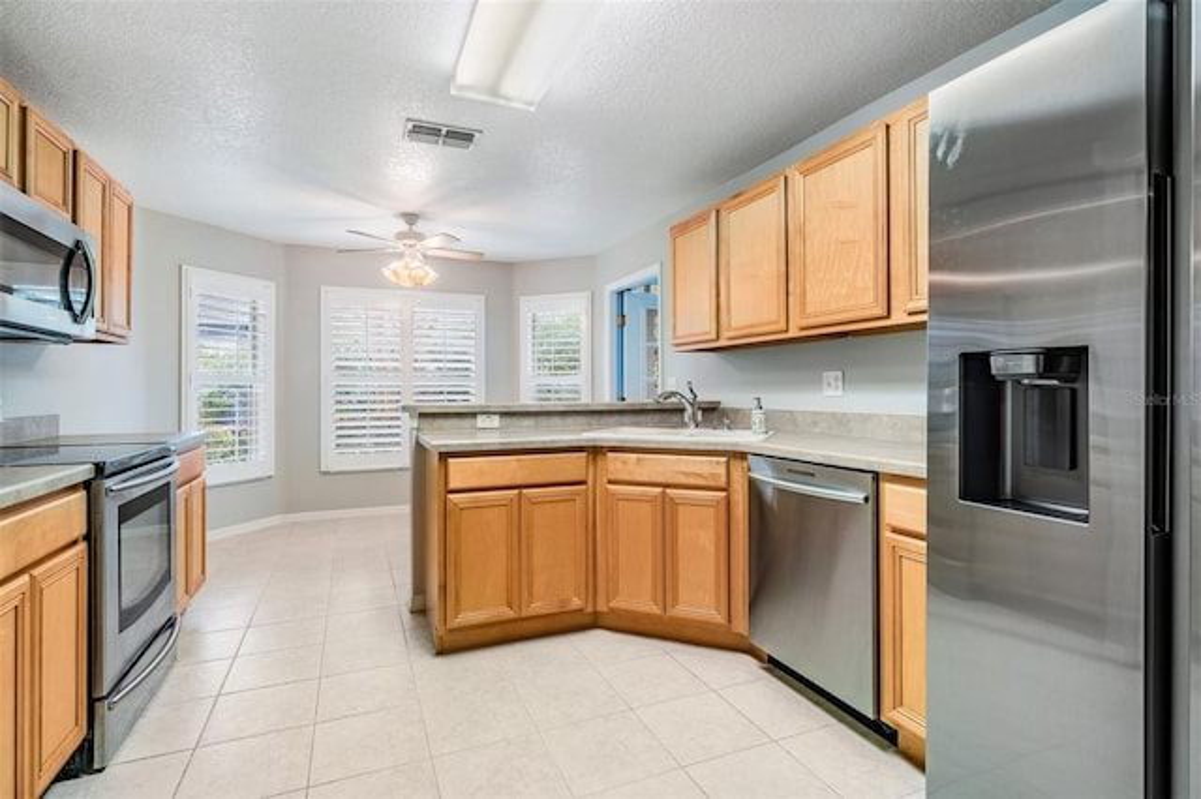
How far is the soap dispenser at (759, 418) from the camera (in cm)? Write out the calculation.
Edges: (757, 396), (759, 434)
True size ≈ 19.2 cm
Size in pixels = √((759 − 757)² + (434 − 396)²) = 38 px
Focal length ≈ 580 px
Distance = focal length × true size ÷ size in pixels = 580 × 19.2 ÷ 38 = 293.1 cm
